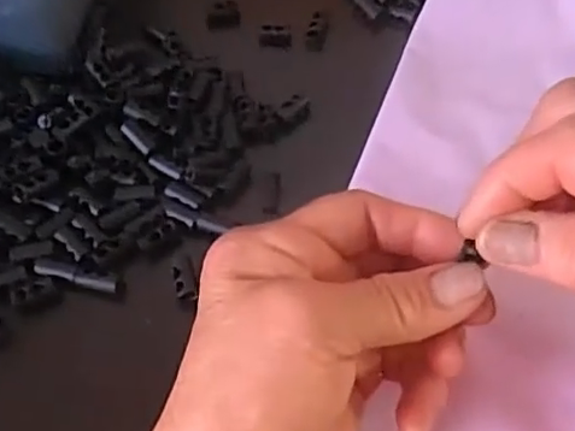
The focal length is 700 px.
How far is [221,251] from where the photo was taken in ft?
0.750

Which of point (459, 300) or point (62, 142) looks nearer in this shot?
point (459, 300)

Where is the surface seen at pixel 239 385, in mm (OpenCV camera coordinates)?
(-14, 49, 200)

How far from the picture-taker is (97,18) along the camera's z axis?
1.201ft

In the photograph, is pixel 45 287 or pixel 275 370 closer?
pixel 275 370

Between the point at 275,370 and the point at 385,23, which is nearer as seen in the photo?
the point at 275,370

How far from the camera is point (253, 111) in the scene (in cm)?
34.1

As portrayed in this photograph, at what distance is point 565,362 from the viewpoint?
268 mm

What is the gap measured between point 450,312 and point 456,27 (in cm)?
19.4

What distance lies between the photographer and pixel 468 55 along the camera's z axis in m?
0.356

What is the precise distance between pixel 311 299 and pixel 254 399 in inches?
1.28

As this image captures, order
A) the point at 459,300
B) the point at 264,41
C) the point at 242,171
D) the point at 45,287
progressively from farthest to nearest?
the point at 264,41, the point at 242,171, the point at 45,287, the point at 459,300

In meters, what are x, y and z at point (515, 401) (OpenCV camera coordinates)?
(0.086, 0.070, 0.262)

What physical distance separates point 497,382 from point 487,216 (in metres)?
0.082

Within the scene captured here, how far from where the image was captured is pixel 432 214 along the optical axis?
24.1cm

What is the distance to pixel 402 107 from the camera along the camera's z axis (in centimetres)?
34.2

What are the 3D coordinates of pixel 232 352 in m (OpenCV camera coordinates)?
(-0.016, 0.040, 0.205)

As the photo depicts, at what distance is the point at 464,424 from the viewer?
10.13 inches

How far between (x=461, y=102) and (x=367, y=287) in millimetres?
161

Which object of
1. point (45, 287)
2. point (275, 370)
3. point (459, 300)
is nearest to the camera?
point (275, 370)

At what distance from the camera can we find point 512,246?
212 millimetres

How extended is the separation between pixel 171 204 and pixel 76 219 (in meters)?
0.042

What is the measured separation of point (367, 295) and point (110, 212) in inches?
5.64
